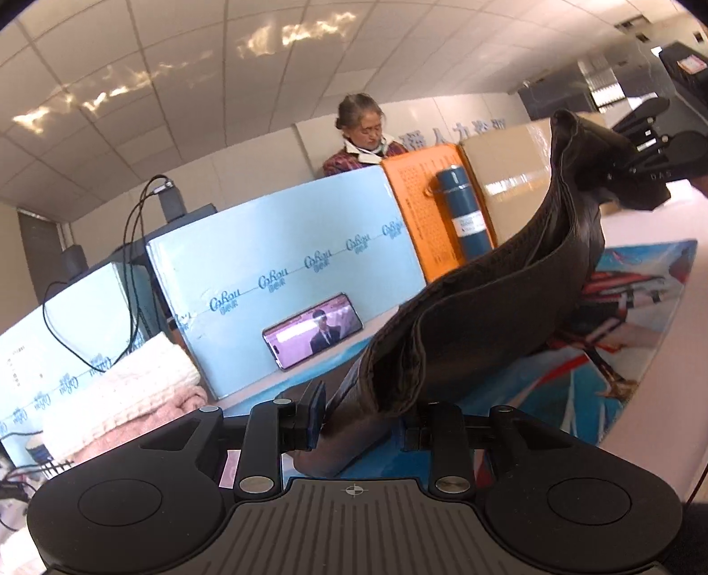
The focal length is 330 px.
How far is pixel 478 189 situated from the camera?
2.338 ft

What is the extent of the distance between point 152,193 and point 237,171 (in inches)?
152.49

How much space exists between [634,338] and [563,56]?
230.58 inches

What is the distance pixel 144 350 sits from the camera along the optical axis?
0.411 meters

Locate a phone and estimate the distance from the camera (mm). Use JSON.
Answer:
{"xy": [312, 330], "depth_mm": 554}

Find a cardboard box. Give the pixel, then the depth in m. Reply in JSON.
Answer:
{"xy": [512, 176], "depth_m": 0.695}

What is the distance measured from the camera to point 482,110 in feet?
16.257

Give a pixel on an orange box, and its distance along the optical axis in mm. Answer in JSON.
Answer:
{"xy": [422, 198], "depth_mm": 702}

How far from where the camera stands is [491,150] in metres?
0.691

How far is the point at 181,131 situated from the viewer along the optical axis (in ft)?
9.705

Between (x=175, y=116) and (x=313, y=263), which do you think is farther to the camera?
(x=175, y=116)

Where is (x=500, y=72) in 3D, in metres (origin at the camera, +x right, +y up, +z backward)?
(2.247, 3.383, -4.075)

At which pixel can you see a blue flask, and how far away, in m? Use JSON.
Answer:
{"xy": [463, 211], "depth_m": 0.658}

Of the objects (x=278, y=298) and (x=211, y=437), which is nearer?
(x=211, y=437)

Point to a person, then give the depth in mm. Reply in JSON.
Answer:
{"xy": [364, 131], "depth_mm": 1263}

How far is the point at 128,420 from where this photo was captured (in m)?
0.314

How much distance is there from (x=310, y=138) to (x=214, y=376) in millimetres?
4369

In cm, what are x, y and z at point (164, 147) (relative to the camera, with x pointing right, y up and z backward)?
(-211.3, 159.3, -308.7)

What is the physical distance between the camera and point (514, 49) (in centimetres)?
327.8

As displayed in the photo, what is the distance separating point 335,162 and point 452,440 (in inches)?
56.03

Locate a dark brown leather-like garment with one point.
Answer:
(490, 283)

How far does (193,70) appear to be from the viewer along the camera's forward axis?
2.071 meters

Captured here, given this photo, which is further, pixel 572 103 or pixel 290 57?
pixel 572 103
